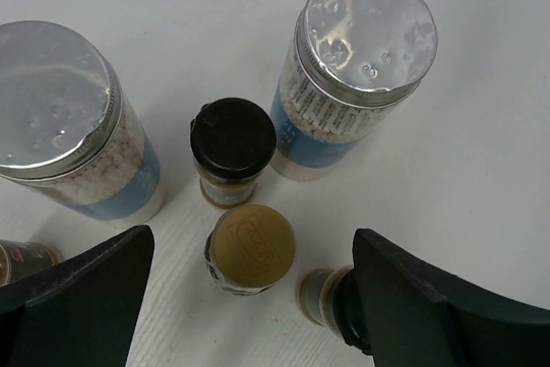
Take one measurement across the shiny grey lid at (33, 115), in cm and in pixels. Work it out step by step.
True size ≈ 5.5 cm
Opposite edges: (33, 21), (33, 177)
Size in pixels = 177 - 21 = 156 px
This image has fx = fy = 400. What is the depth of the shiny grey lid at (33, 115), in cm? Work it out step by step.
Depth = focal length * true size / size in pixels = 400 * 5.5 / 156 = 14.1 cm
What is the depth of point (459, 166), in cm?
31.3
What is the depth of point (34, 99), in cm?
13.4
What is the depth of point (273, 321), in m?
0.271
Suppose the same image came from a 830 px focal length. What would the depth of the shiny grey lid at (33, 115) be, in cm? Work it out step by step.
Depth = focal length * true size / size in pixels = 830 * 5.5 / 156 = 29.3 cm
